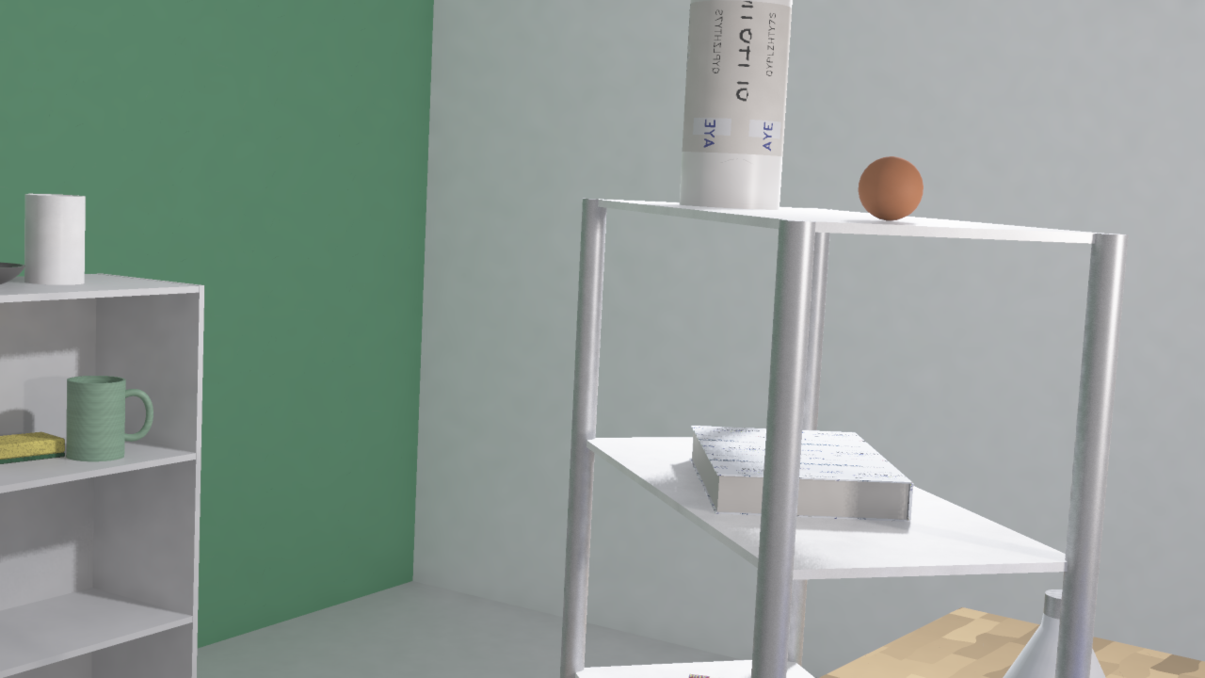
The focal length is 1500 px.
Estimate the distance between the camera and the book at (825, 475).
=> 0.99 m.
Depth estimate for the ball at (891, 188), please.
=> 0.91 m.
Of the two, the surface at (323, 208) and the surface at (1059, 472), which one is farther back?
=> The surface at (323, 208).
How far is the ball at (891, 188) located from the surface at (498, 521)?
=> 3.81 m.
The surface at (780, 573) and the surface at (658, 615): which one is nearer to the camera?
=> The surface at (780, 573).
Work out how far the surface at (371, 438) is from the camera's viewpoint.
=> 4.59 m.
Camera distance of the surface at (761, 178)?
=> 1.10 m.
